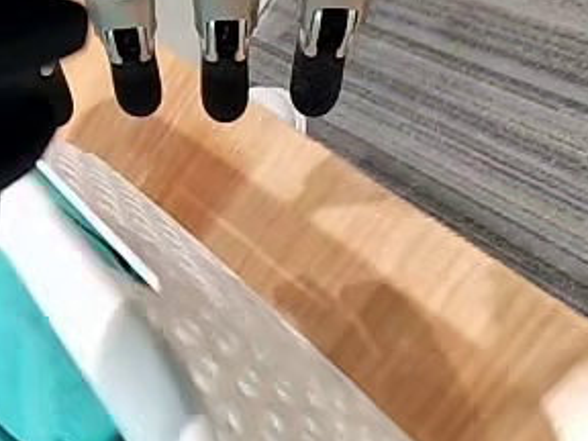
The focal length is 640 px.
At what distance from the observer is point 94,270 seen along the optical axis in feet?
0.466

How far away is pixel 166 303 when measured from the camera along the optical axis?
0.151 meters

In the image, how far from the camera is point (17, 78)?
0.201 ft

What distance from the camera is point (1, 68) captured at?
0.189 ft

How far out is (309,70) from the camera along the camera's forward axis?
0.179 metres

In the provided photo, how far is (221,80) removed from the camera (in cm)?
19.7

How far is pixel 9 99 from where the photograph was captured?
0.203 feet

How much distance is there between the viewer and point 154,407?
119 millimetres

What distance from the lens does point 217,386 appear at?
0.447 ft
